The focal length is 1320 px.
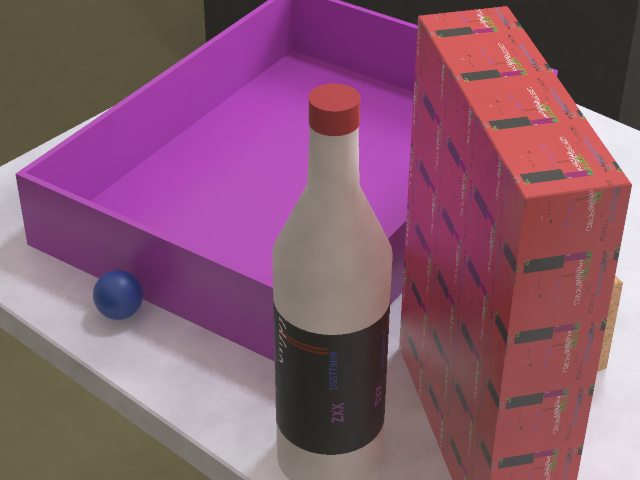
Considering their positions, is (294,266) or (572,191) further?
(294,266)

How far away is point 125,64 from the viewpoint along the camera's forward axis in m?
2.73

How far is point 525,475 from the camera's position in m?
0.84

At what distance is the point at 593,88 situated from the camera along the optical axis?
2.00m

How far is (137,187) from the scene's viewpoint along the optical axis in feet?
3.93

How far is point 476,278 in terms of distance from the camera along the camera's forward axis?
2.650ft

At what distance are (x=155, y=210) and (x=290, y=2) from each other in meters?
0.30

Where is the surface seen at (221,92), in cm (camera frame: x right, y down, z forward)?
(-9.7, -14.5, 130.3)

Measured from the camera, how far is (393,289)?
42.22 inches

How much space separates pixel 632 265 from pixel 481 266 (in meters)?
0.37

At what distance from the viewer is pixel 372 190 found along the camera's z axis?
1197 mm

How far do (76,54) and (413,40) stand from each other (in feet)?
5.23

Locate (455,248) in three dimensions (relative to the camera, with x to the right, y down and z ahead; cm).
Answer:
(8.6, 0.5, 84.4)

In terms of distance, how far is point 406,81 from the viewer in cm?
132.6

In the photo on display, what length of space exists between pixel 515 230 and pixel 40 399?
1376 mm

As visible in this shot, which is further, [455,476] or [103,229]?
[103,229]

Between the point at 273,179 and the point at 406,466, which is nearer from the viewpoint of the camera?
the point at 406,466
